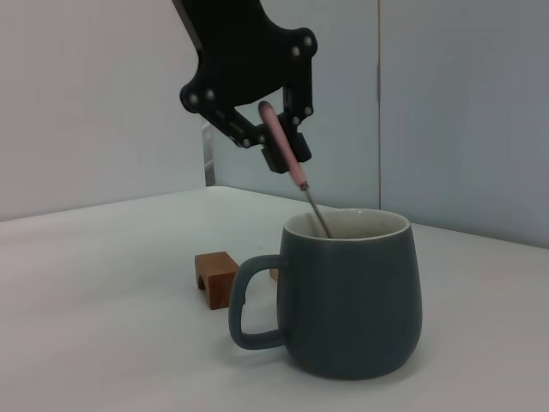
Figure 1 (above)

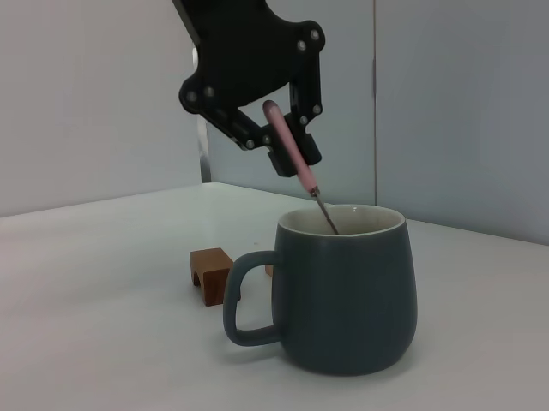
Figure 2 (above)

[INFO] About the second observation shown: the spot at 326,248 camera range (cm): 29
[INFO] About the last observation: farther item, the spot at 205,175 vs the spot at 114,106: spot at 205,175
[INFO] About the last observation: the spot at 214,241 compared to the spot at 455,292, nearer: spot at 455,292
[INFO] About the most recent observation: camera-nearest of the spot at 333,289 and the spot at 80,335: spot at 333,289
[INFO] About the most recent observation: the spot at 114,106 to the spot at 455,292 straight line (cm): 64
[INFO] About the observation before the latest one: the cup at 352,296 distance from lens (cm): 30
